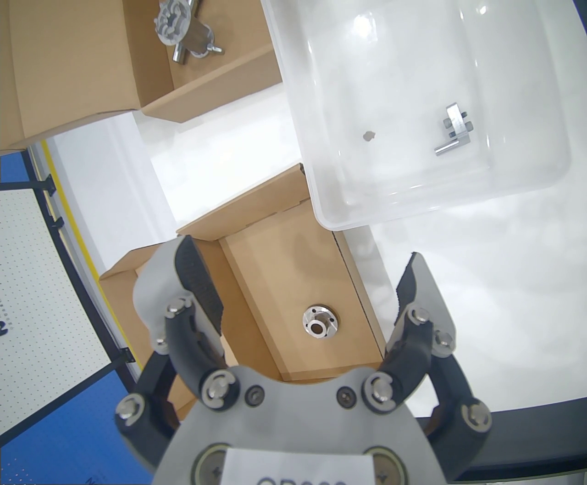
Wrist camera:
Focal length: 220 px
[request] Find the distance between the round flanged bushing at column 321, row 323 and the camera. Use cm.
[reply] ~31.1cm
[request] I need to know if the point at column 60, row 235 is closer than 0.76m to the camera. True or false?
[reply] False
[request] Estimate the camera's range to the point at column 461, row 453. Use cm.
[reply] ~5.5cm
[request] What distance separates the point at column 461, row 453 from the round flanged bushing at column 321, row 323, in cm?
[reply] ~26.2cm
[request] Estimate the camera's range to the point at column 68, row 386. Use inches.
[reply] ~41.9in
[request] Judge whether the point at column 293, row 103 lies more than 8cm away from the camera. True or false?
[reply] True
